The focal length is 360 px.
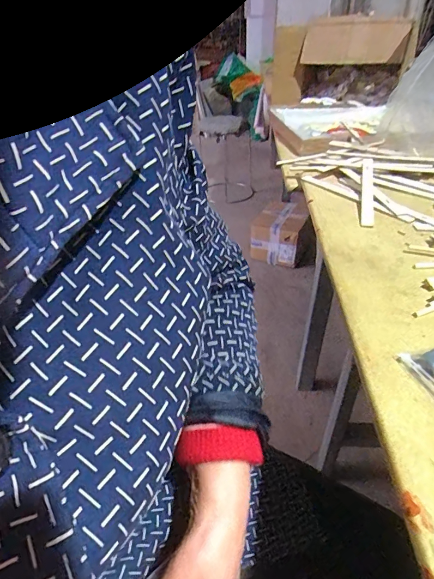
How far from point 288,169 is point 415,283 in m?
0.374

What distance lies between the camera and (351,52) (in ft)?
3.513

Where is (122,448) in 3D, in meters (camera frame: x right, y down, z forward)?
(-0.039, 0.065, 0.150)

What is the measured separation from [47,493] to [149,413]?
0.046 metres

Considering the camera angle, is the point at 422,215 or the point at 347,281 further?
the point at 422,215

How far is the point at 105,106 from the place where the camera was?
166mm

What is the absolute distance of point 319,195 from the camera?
0.557m

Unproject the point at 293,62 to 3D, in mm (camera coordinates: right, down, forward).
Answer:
(230, -686, 1102)

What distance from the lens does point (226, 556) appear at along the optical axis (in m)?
0.243

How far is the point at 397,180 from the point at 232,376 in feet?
1.502

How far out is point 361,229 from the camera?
46.8 cm

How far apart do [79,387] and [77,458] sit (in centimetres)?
2.8

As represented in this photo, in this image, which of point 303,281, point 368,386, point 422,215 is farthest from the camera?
point 303,281

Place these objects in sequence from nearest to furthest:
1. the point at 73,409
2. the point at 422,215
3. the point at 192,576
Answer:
1. the point at 73,409
2. the point at 192,576
3. the point at 422,215

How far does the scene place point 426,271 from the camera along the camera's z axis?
1.279 ft

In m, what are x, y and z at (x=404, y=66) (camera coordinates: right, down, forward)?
(0.500, -0.595, 0.974)

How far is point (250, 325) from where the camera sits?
348 mm

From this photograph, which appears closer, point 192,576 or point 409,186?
point 192,576

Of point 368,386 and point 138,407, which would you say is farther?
point 368,386

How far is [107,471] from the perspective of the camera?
0.146 meters

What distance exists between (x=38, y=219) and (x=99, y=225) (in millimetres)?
39

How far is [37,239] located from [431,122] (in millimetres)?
715

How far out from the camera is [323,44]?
3.451 ft
